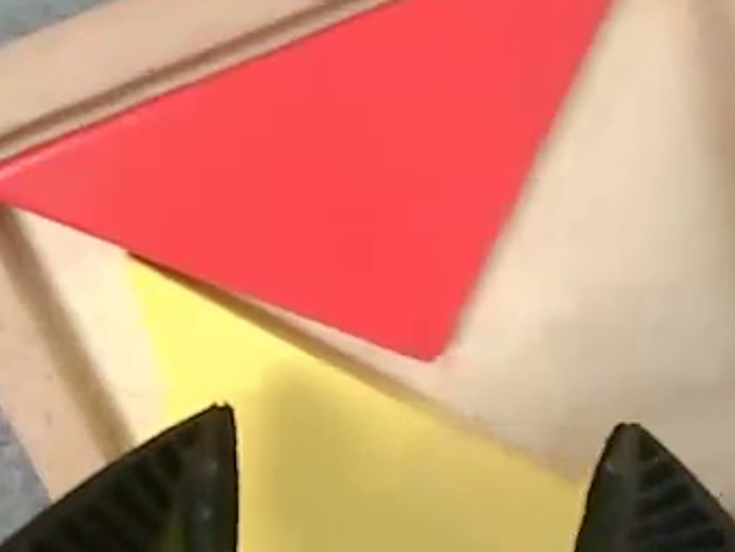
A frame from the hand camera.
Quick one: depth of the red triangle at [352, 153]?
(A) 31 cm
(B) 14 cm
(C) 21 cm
(B)
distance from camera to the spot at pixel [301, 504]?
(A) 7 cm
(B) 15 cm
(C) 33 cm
(B)
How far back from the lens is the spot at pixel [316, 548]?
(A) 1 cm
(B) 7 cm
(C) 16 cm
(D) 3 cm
(C)
